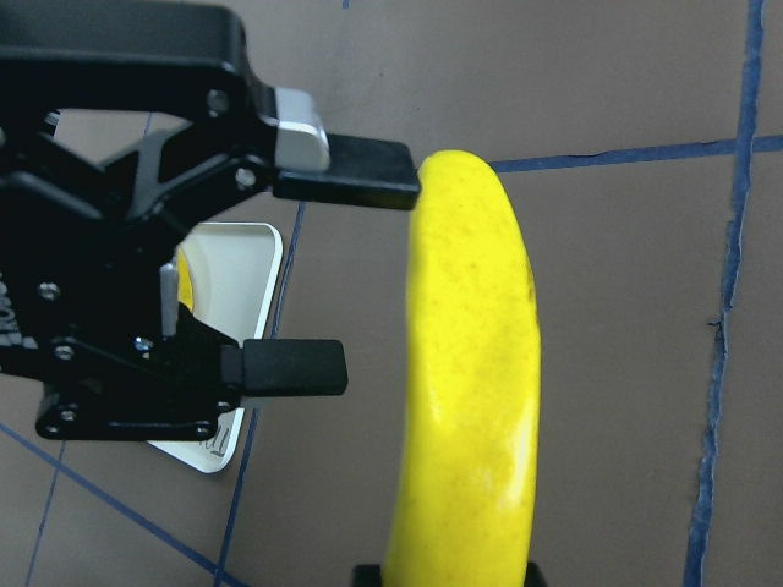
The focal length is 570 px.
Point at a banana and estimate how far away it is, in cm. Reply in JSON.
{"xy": [463, 513], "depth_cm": 11.7}
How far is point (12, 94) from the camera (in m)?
0.123
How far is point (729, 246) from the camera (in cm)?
33.9
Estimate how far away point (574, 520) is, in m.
0.359
